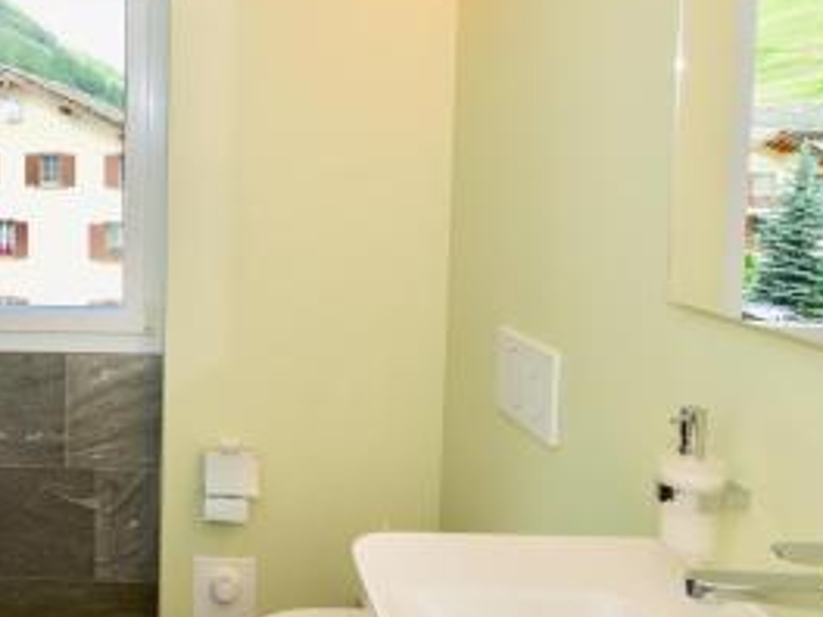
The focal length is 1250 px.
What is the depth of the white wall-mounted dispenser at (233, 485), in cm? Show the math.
Endpoints: (229, 445), (230, 525)
Actual size ≈ 18.9 cm
Size in the image = √((230 − 229)² + (525 − 445)²) = 80 px
Distance = focal length × actual size ÷ size in the image = 1250 × 18.9 ÷ 80 = 295.3 cm
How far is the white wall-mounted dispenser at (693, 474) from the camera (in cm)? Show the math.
Endpoints: (707, 412), (675, 555)
Actual size ≈ 16.8 cm
Size in the image = √((707 − 675)² + (555 − 412)²) = 147 px
Distance = focal length × actual size ÷ size in the image = 1250 × 16.8 ÷ 147 = 142.9 cm
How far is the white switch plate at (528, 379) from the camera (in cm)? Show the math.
Endpoints: (501, 328), (554, 446)
Actual size ≈ 23.5 cm
Size in the image = √((554 − 501)² + (446 − 328)²) = 129 px
Distance = focal length × actual size ÷ size in the image = 1250 × 23.5 ÷ 129 = 227.7 cm
